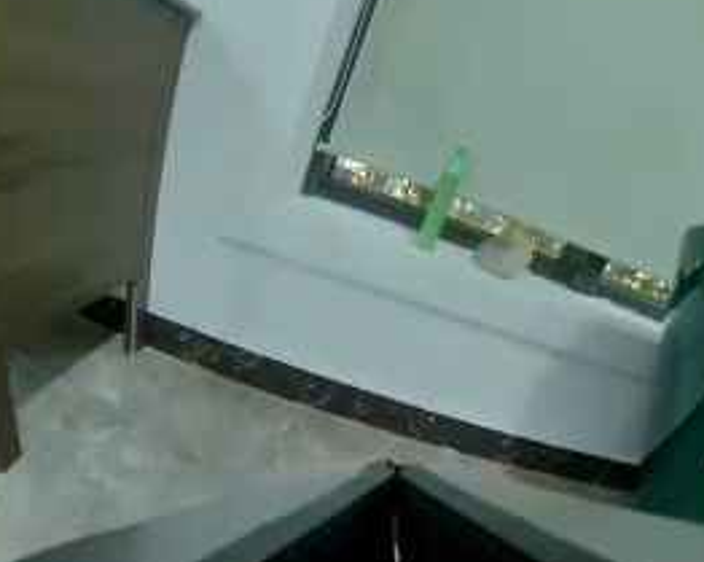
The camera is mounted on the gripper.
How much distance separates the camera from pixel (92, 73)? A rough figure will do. About 21 inches.
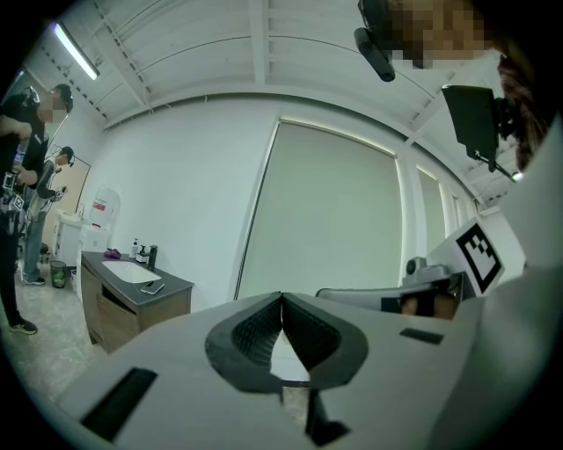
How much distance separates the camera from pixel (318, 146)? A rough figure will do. About 51 inches.
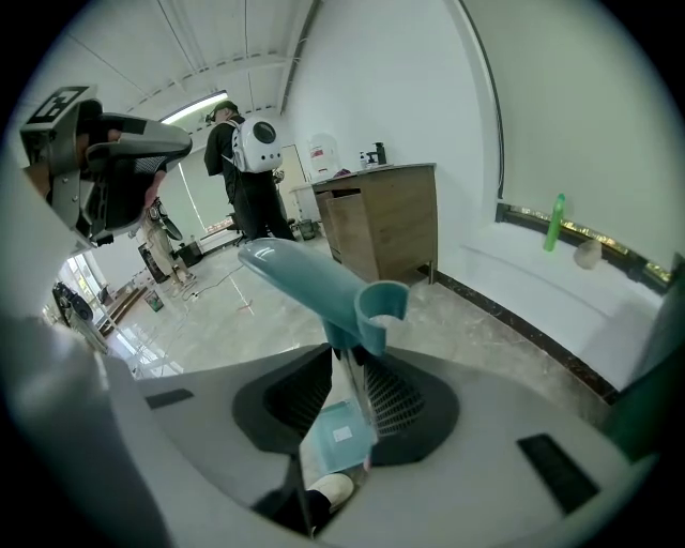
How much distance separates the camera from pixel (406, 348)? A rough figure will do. About 29 inches.
